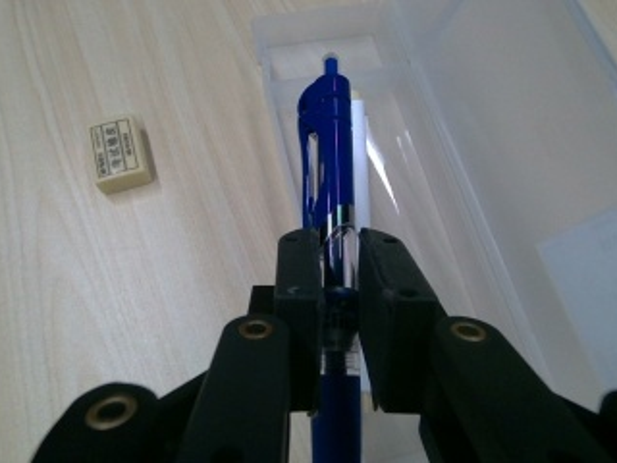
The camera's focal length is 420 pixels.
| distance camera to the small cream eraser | 18.9 cm |
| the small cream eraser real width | 2.3 cm |
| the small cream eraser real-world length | 3.4 cm |
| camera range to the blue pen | 10.4 cm |
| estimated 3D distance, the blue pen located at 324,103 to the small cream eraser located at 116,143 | 12.2 cm |
